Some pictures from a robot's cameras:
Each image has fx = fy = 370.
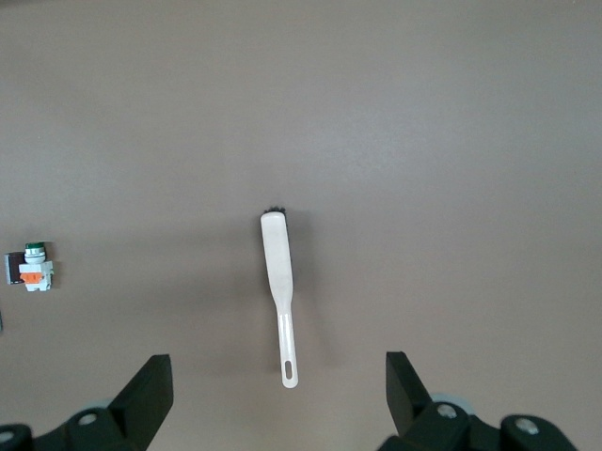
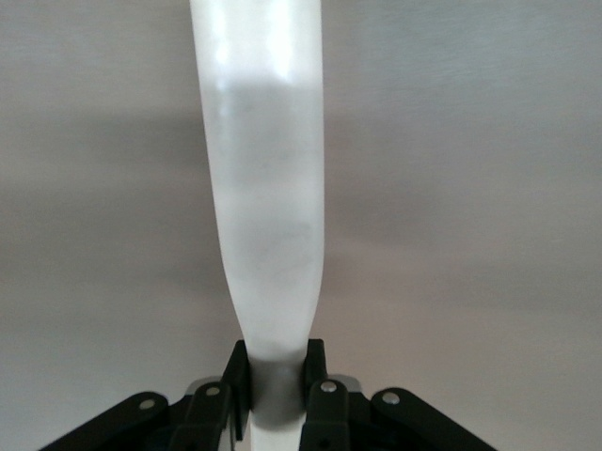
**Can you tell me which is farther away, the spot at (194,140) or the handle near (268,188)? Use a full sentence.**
Given the spot at (194,140) and the handle near (268,188), the farther one from the lens is the spot at (194,140).

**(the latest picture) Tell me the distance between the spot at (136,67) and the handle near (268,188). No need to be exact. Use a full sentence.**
The vector from the spot at (136,67) to the handle near (268,188) has a length of 11 centimetres.

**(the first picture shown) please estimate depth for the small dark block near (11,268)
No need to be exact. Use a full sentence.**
From the lens, the small dark block near (11,268) is about 63 centimetres away.

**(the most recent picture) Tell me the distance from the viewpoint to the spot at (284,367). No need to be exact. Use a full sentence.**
The distance from the camera to the spot at (284,367) is 14 centimetres.

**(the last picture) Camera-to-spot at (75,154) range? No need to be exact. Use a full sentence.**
The camera depth at the spot at (75,154) is 19 centimetres.

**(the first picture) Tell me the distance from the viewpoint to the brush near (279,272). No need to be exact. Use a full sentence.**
The z-distance from the camera to the brush near (279,272) is 59 centimetres.

